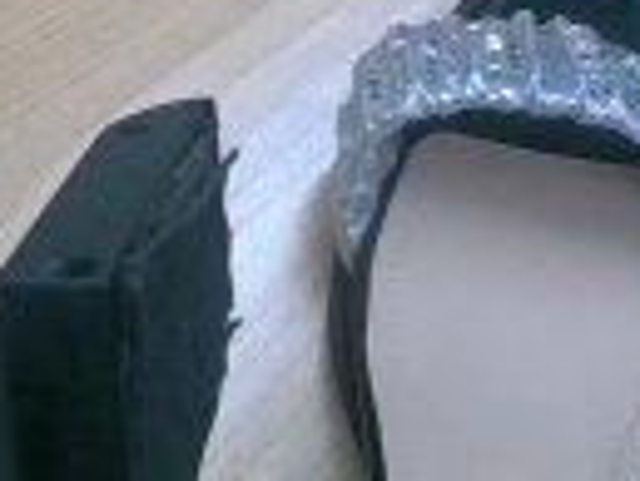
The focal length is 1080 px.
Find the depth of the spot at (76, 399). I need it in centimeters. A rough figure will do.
8

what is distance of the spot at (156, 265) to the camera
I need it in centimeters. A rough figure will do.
9

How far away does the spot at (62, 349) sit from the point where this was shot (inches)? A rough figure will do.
3

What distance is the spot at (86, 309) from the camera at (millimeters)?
79

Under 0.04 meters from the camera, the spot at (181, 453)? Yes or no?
No.

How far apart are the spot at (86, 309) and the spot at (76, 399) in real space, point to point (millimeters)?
7

